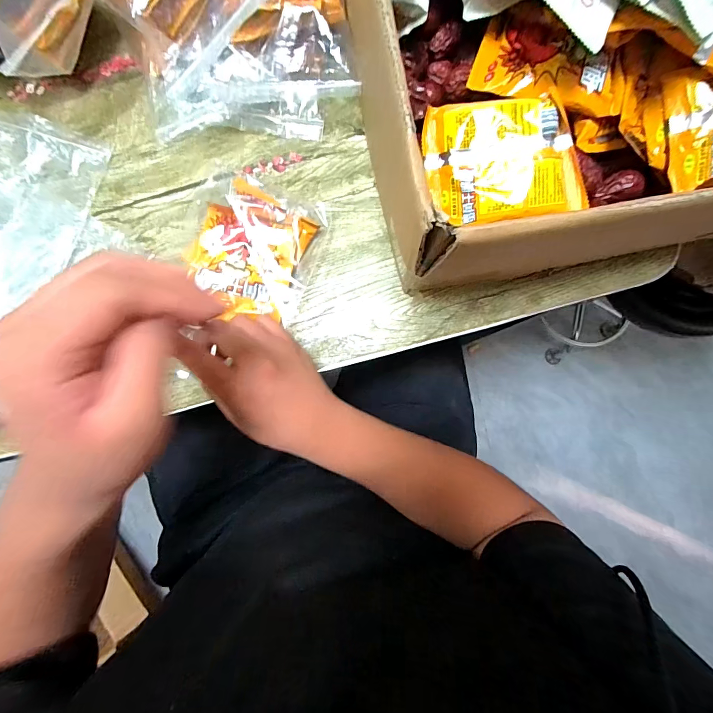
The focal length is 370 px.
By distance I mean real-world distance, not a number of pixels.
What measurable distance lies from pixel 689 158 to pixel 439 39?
0.722 ft

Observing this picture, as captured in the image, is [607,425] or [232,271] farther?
[607,425]

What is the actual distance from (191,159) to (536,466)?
1.109 meters

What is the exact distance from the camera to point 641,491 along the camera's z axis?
1110 mm

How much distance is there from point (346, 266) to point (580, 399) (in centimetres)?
99.7

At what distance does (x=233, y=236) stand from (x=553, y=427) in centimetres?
105.9

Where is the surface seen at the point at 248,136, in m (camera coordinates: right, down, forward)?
(-0.115, -0.235, 0.391)

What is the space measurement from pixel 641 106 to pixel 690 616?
1.323m

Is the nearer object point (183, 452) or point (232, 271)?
point (232, 271)

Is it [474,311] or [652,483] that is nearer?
[474,311]

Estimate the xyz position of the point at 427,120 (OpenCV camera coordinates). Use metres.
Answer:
(0.056, -0.188, 0.291)

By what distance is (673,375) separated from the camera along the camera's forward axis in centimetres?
110.8

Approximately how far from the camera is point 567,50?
0.910ft

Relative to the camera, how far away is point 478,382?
1.096 metres

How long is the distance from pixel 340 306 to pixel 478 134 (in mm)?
189

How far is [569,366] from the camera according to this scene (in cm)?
107.4

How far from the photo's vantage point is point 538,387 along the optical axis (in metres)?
1.090

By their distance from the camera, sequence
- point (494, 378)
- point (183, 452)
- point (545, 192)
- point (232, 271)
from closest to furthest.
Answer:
point (545, 192)
point (232, 271)
point (183, 452)
point (494, 378)

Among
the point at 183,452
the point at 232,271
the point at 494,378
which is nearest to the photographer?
the point at 232,271

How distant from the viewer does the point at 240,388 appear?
0.868 ft

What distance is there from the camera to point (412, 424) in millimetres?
511

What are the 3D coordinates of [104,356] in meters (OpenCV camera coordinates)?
(-0.098, 0.000, 0.143)

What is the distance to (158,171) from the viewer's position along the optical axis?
39.4cm
